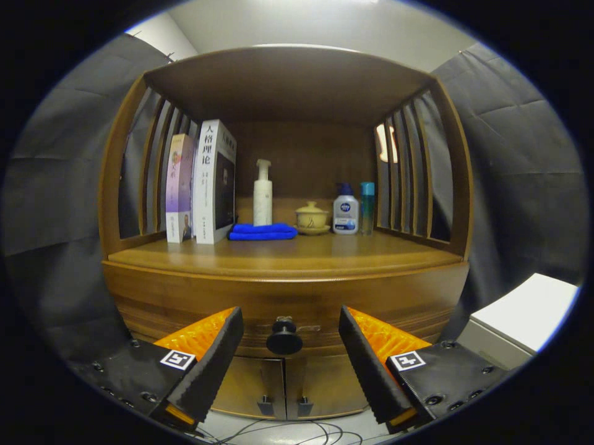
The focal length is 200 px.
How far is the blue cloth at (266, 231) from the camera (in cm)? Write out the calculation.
Physical span ≈ 13.1 cm
Edge pixels: (230, 232), (296, 231)
Apparent span = √((296 - 230)² + (232 - 231)²) = 66 px
Depth = focal length · physical span / apparent span = 200 · 13.1 / 66 = 39.7 cm
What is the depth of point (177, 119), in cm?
34.5
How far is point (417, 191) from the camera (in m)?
0.35
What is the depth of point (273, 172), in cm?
53.2
